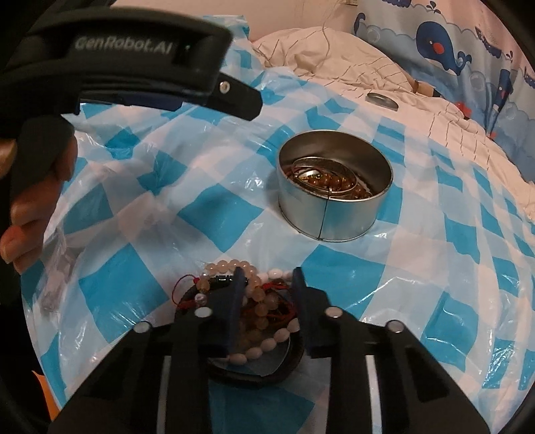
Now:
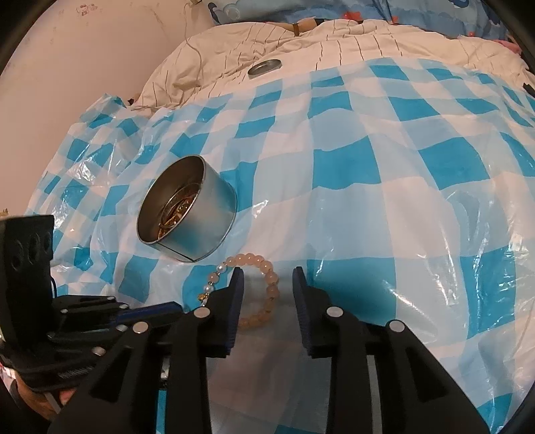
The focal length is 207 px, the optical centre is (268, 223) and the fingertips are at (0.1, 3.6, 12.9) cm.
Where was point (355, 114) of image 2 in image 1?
[465, 202]
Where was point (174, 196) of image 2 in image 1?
[310, 158]
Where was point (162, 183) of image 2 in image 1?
[312, 139]
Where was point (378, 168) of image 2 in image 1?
[480, 254]
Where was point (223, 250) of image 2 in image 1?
[364, 247]
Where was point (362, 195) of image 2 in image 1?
[472, 266]
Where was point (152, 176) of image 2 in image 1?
[282, 121]
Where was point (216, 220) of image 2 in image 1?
[367, 219]
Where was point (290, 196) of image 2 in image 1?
[427, 235]
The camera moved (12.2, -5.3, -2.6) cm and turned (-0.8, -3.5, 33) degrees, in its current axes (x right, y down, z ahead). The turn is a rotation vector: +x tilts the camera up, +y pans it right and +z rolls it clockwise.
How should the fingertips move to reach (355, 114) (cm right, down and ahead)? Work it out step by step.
In image 1: (465, 202)
Lens distortion: too large to triangulate
Depth by eye ≈ 18.7 cm
Right of the camera ≈ 9.5 cm
Down from the camera ≈ -12.0 cm
Offset = (right, down, depth) - fingertips = (9.5, -12.0, 18.7) - (0.1, 3.6, 12.9) = (9.4, -15.6, 5.8) cm
Would the fingertips close on that exact spot? no
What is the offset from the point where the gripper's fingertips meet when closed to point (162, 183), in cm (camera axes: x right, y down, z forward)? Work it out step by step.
In image 1: (312, 139)
Lens distortion: too large to triangulate
Depth by eye ≈ 21.3 cm
Right of the camera ≈ -12.3 cm
Down from the camera ≈ -4.7 cm
Offset = (right, down, depth) - fingertips = (-12.3, -4.7, 21.3) - (0.1, 3.6, 12.9) = (-12.4, -8.3, 8.4) cm
Would the fingertips close on that exact spot? no
